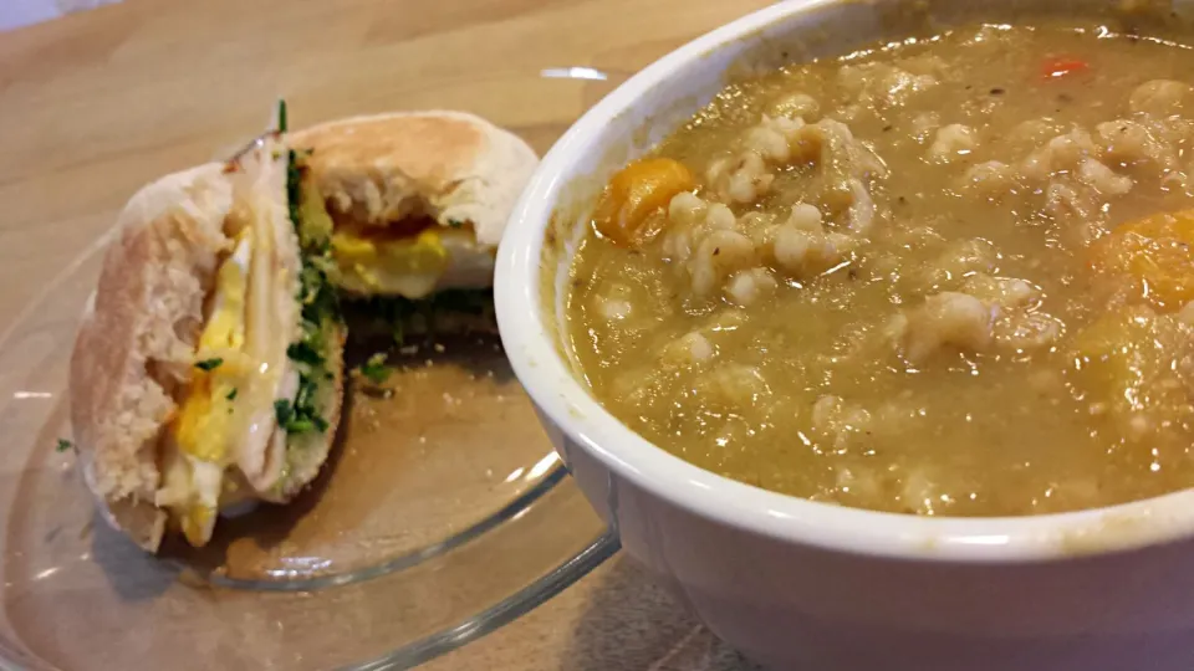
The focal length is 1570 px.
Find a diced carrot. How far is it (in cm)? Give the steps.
Position in the image: (639, 200)
Opposite edges: (602, 235), (678, 162)
Size in pixels = √((678 − 602)² + (235 − 162)²) = 105 px
Real size ≈ 2.0 cm
Distance = focal length × real size ÷ size in pixels = 1570 × 2.0 ÷ 105 = 29.9 cm
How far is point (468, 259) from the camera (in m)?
0.425
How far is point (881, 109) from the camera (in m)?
0.307
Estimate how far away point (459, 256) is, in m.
0.427
